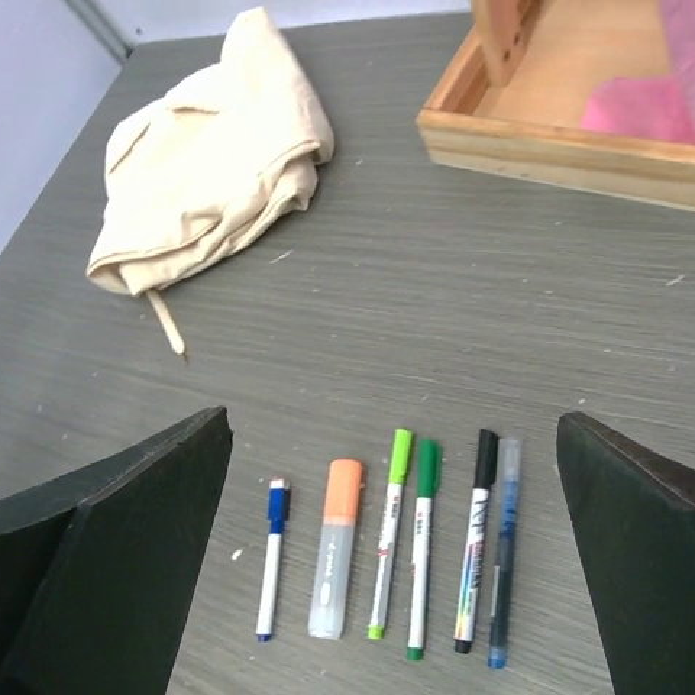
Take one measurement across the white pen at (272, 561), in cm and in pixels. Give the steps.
True size ~ 11.0 cm
Edge pixels: (265, 641), (280, 479)
Size in pixels = sqrt((280 - 265)**2 + (641 - 479)**2) = 163 px
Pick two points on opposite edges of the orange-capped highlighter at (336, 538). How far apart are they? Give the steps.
True size ~ 11.8 cm
Edge pixels: (324, 638), (347, 459)
Size in pixels = sqrt((347 - 324)**2 + (638 - 459)**2) = 180 px
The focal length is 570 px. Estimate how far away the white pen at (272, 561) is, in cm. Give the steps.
Depth = focal length * true size / size in pixels = 570 * 11.0 / 163 = 38.5 cm
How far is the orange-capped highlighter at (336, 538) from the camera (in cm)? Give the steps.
Depth = focal length * true size / size in pixels = 570 * 11.8 / 180 = 37.4 cm
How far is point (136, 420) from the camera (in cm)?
51.8
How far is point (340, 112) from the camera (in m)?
0.61
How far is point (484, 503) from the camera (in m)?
0.38
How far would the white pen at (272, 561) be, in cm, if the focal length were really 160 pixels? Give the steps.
Depth = focal length * true size / size in pixels = 160 * 11.0 / 163 = 10.8 cm
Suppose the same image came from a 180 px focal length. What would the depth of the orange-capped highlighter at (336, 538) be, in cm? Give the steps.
Depth = focal length * true size / size in pixels = 180 * 11.8 / 180 = 11.8 cm
